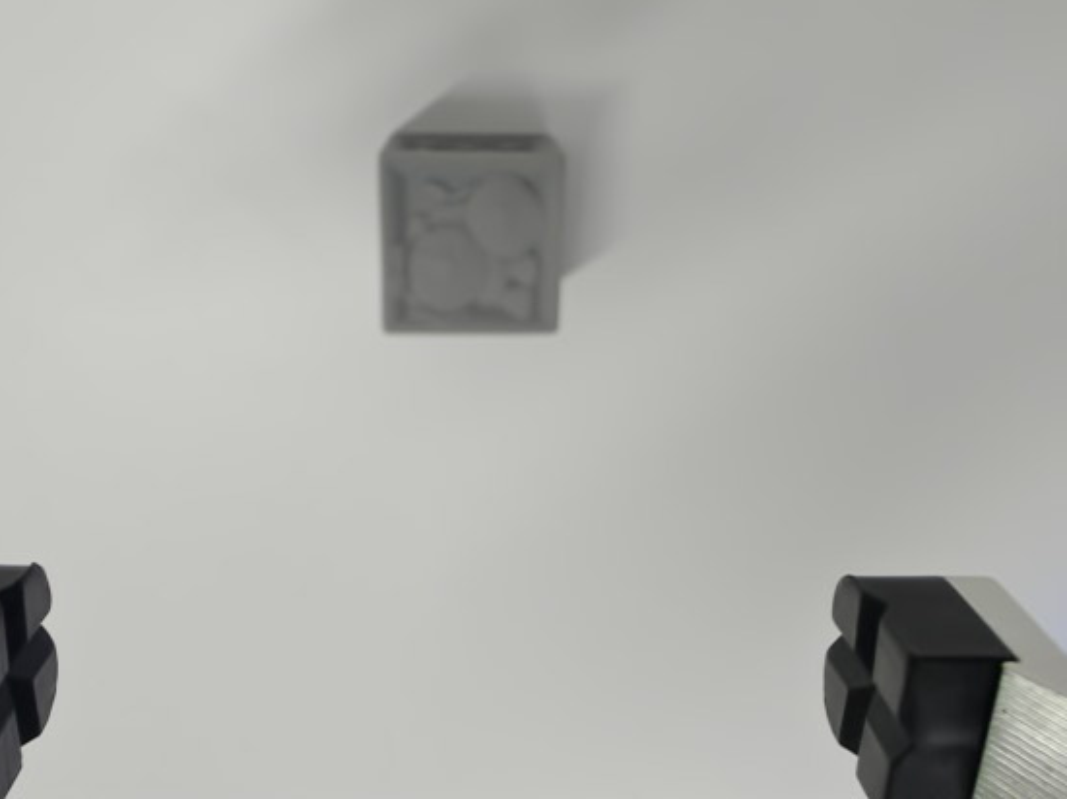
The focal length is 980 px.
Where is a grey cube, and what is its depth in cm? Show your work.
Position in the image: (470, 198)
Opposite edges: (383, 230), (561, 230)
Span in the image = 561 − 383 = 178 px
Real span ≈ 5.2 cm
Depth = focal length × real span / span in the image = 980 × 5.2 / 178 = 28.6 cm
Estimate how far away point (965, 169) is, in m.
0.332
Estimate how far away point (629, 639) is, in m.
0.389
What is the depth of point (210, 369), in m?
0.356
